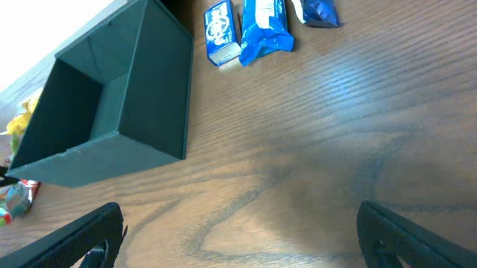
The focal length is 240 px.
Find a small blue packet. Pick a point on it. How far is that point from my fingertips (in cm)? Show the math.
Where the fingertips would meet: pixel (235, 221), depth ≈ 9.5 cm
Small blue packet: pixel (267, 38), depth ≈ 22.6 cm
Forward = object depth − fingertip depth = 22.6 − 9.5 = 13.1 cm
Right of the fingertips ≈ 2.9 cm
Down from the fingertips ≈ -12.3 cm
Total distance = √(forward² + right² + down²) = √(13.1² + 2.9² + (-12.3)²) = 18.2 cm
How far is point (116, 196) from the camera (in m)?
0.29
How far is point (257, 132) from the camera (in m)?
0.22
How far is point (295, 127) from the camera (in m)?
0.20
